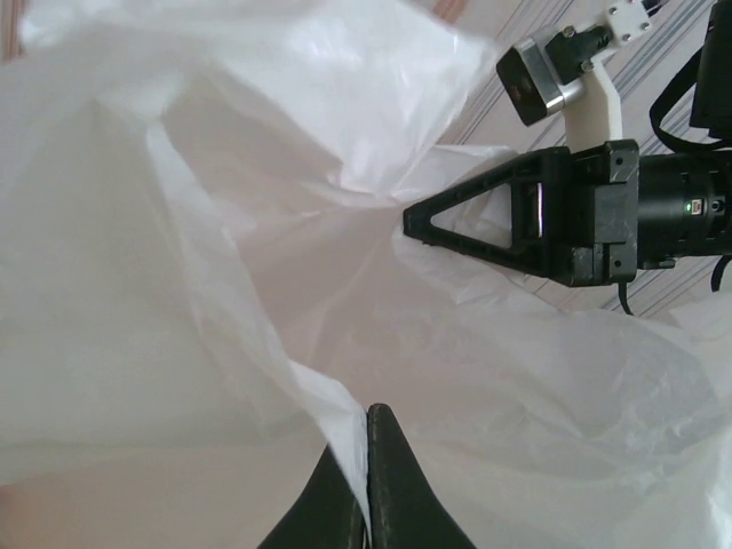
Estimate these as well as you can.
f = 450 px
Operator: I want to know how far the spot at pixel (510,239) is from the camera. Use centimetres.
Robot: It's about 24.2 centimetres away.
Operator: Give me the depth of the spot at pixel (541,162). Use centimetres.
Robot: That's 21.5 centimetres.
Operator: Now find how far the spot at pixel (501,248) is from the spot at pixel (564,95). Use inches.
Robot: Straight line: 3.3 inches.
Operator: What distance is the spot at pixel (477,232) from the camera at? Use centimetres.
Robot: I'd say 24.7 centimetres.
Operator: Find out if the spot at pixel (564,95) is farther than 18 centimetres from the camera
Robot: Yes.
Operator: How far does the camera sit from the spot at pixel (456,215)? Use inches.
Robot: Close to 9.7 inches.
